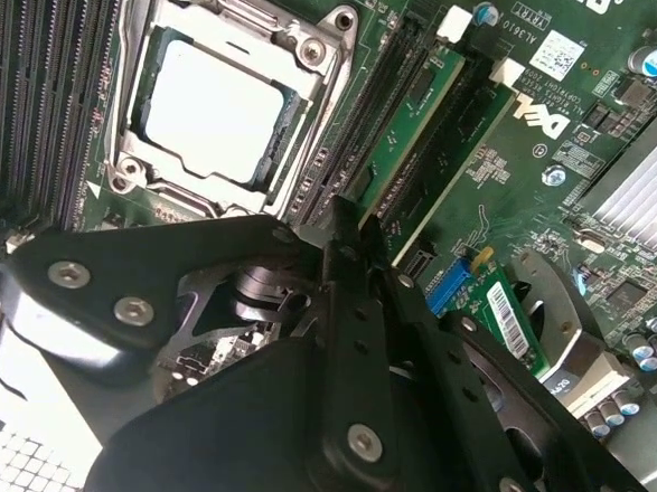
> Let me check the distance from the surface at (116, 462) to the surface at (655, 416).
24.4 cm
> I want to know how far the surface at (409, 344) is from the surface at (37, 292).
7.5 cm
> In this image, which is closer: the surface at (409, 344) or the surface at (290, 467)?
the surface at (290, 467)
